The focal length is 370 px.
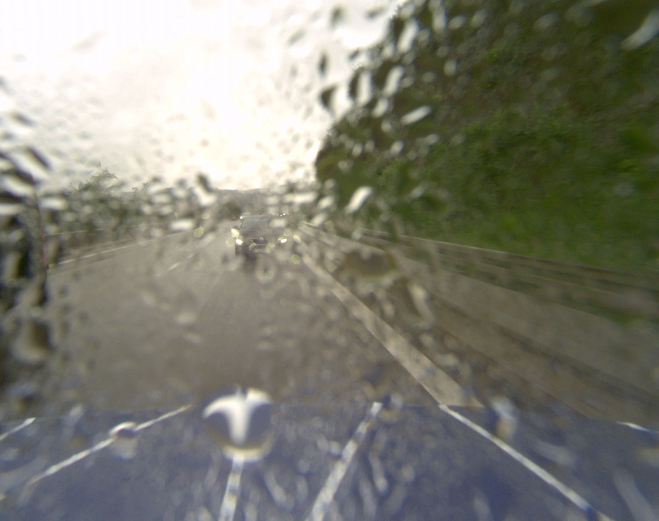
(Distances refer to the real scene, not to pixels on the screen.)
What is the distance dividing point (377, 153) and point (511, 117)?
18.0m

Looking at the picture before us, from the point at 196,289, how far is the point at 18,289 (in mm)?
3616

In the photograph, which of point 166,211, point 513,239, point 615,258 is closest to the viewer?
point 615,258

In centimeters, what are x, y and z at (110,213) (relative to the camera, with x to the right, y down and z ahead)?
(-2075, -427, 3138)

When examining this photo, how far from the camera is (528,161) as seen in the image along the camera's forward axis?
1269cm

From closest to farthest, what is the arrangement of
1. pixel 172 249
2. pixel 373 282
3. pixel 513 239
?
pixel 373 282 < pixel 513 239 < pixel 172 249

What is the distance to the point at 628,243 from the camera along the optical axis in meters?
6.54

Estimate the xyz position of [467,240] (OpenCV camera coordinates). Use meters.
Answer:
(3.30, -0.58, 10.27)

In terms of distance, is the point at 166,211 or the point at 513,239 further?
the point at 166,211

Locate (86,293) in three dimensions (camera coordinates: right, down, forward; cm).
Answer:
(-524, 75, 720)

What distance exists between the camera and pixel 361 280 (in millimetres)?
8426

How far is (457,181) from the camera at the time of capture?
1107cm

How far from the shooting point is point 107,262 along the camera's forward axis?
12013 mm

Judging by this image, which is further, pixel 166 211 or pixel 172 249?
pixel 166 211

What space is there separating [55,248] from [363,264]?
12.2m

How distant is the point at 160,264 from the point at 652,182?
11.9 meters

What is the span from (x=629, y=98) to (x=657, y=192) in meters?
3.75

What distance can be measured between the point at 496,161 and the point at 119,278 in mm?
12172

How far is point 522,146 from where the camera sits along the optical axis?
13071mm

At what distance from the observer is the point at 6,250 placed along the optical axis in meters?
4.26

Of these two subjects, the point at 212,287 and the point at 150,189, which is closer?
the point at 212,287

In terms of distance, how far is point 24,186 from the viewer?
4.47 metres

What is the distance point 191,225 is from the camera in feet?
122
